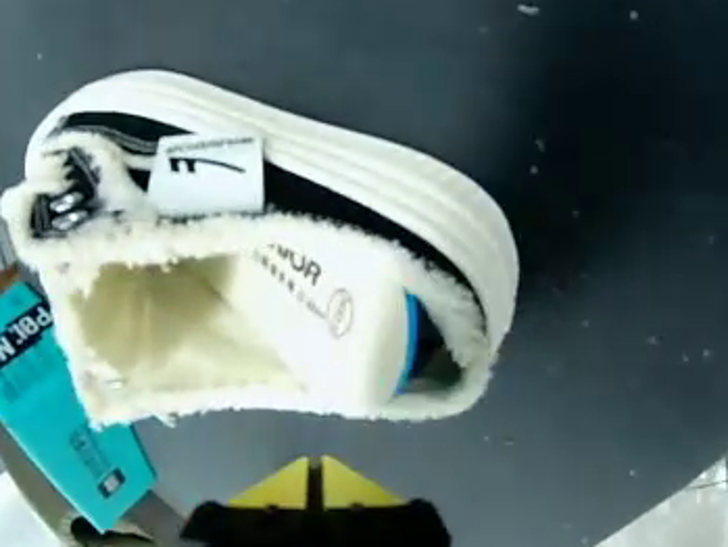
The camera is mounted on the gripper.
the point at [1, 299] or the point at [142, 537] in front = The point at [1, 299].
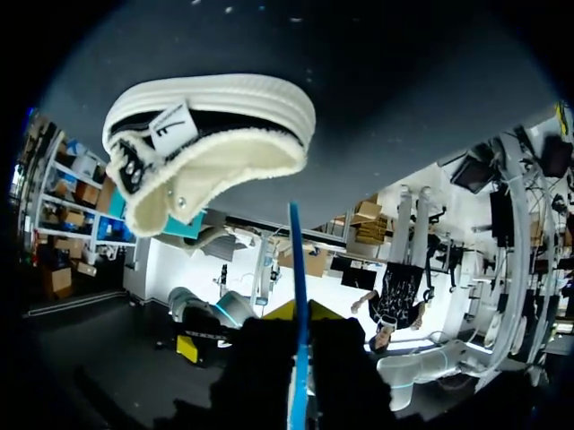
the point at [328, 132] or the point at [148, 304] in front = The point at [328, 132].
